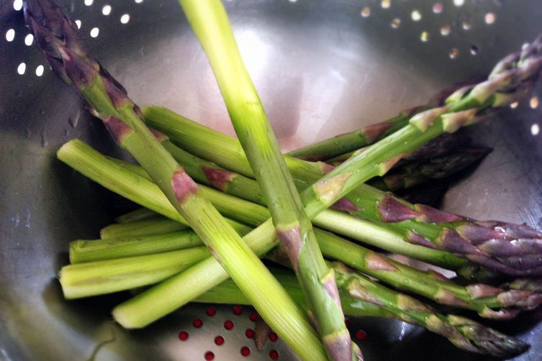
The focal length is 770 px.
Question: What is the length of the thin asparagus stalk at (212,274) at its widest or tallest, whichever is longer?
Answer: 17.0 cm

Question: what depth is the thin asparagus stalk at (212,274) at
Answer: 26.9 cm

